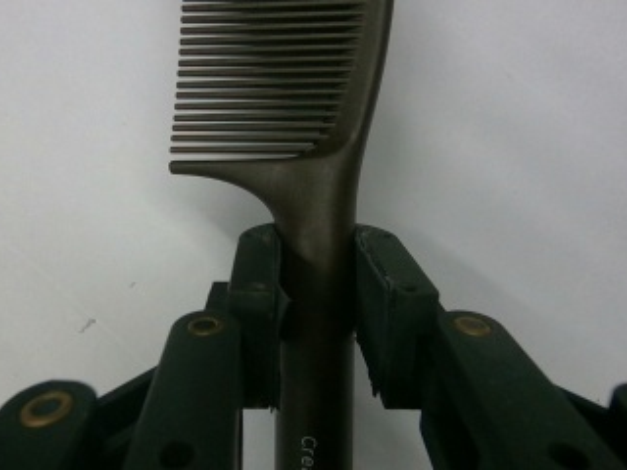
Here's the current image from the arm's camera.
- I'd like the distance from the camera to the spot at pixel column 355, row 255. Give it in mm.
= 95
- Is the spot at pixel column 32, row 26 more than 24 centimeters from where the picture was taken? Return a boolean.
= false
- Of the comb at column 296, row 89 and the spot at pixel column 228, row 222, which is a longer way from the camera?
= spot at pixel column 228, row 222
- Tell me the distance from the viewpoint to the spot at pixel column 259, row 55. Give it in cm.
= 10
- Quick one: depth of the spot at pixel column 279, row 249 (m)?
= 0.09
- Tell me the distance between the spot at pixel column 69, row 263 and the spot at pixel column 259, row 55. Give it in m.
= 0.09
